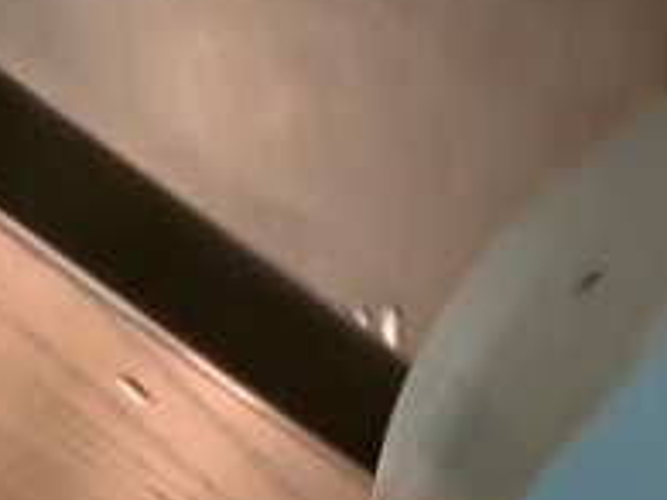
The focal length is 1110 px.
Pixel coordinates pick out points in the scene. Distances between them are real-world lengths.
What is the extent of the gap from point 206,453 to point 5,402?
0.131 ft

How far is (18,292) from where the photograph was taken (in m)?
0.196

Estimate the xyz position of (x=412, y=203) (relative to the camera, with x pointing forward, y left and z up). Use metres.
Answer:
(0.167, -0.012, 0.007)

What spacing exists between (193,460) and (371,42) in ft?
0.286

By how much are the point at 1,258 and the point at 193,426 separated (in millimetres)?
45

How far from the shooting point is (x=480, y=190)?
163mm

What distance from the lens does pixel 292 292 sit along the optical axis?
0.584ft

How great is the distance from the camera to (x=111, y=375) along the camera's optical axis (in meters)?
0.199

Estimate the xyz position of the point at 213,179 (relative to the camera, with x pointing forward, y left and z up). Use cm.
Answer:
(17.4, 1.9, 1.1)

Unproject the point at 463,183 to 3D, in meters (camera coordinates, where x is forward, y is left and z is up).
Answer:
(0.164, -0.019, 0.010)

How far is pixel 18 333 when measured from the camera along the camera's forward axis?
200mm

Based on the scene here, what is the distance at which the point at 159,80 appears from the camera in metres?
0.169

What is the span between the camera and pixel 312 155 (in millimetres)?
168

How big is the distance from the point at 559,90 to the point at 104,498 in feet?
0.388

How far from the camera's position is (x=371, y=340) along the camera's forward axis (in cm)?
17.9

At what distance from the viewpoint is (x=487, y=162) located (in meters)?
0.161

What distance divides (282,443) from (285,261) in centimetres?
3.8
